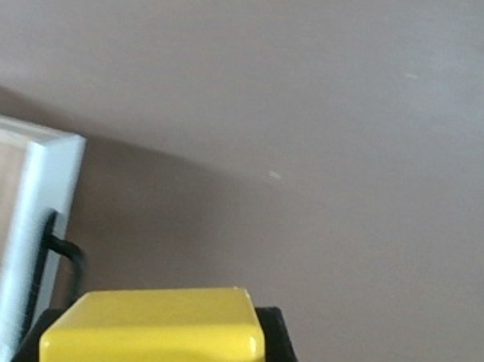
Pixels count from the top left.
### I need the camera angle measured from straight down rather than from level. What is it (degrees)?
10 degrees.

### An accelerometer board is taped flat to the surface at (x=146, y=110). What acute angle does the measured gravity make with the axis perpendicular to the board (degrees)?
0 degrees.

